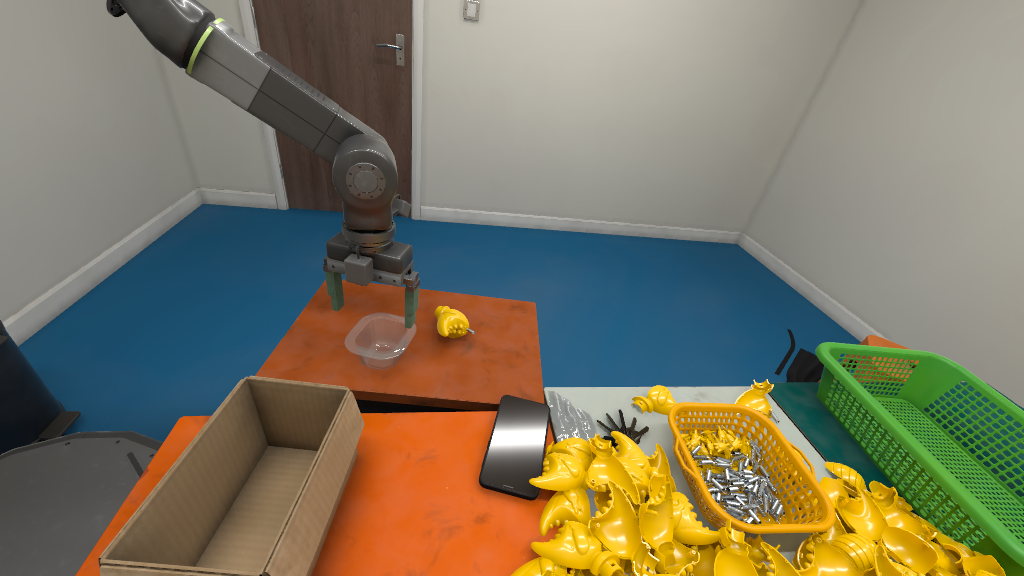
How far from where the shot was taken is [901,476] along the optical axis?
0.599 meters

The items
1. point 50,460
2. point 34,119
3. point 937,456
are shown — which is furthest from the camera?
point 34,119

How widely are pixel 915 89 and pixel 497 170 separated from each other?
7.543 feet

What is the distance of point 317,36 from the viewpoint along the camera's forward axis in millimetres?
2096

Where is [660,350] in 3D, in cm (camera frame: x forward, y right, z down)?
(193.2, 72.8, 30.6)

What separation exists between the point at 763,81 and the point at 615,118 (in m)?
0.979

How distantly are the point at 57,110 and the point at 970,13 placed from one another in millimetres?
4001

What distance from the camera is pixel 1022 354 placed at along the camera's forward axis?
5.414ft

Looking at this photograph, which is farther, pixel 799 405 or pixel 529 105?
pixel 529 105

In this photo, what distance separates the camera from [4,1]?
4.384 feet

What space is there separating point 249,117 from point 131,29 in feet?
1.816

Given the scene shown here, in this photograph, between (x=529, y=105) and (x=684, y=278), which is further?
(x=684, y=278)

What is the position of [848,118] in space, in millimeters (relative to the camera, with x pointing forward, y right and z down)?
(2401, 2051, -1033)

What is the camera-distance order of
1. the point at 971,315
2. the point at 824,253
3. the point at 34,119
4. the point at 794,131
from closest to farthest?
the point at 34,119, the point at 971,315, the point at 824,253, the point at 794,131

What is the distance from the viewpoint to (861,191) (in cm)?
230.9

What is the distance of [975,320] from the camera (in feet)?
5.899

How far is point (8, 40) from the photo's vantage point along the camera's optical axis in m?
1.354

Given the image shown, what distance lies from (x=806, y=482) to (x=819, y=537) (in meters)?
0.070

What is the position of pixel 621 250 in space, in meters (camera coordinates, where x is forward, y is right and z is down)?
(2.807, 0.780, -0.267)

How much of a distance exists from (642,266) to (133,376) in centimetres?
258.4

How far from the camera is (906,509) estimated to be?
0.546 m

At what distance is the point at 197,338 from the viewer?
1.569m

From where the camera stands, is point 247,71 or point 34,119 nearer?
point 247,71
